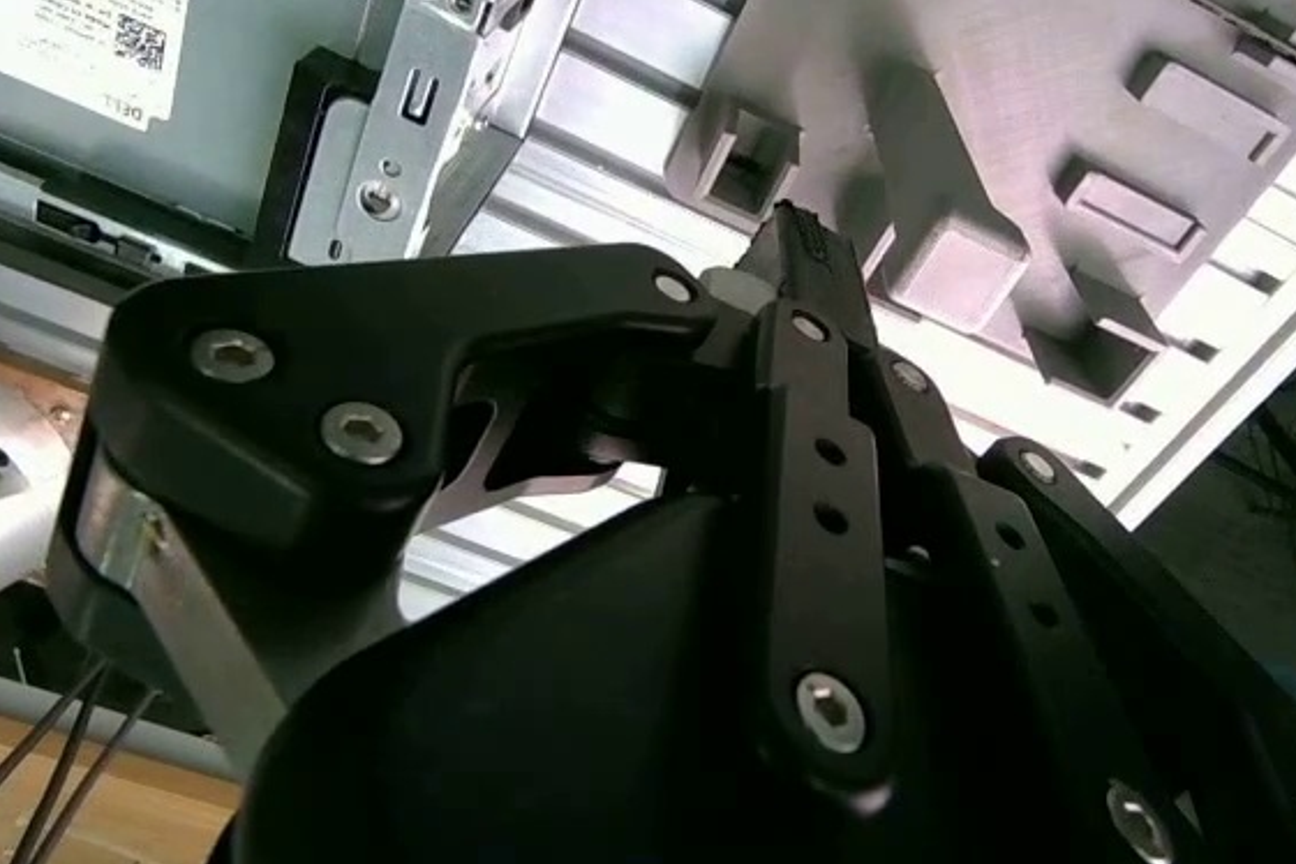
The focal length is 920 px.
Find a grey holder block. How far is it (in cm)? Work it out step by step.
Pixel: (1165, 84)
Endpoints: (1137, 71), (1278, 146)
Apparent span = sqrt((1278 - 1137)^2 + (146 - 71)^2) = 160 px
Physical span: about 6.2 cm
Depth = focal length * physical span / apparent span = 920 * 6.2 / 160 = 35.6 cm
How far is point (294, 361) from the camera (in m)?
0.080
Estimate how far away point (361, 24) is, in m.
0.190
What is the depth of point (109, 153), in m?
0.208
